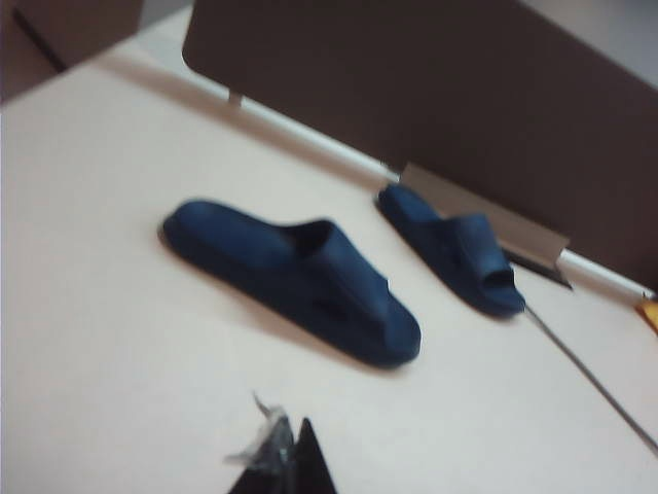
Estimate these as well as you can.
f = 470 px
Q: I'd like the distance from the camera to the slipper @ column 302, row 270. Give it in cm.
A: 42 centimetres
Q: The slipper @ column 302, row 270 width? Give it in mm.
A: 105 millimetres
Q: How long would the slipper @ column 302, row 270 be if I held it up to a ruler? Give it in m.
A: 0.27 metres
